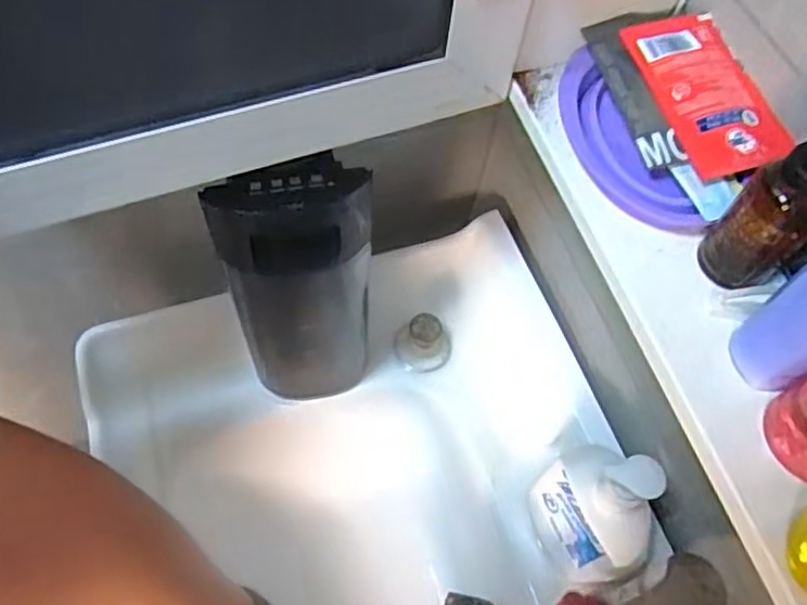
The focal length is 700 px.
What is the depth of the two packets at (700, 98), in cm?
39.7
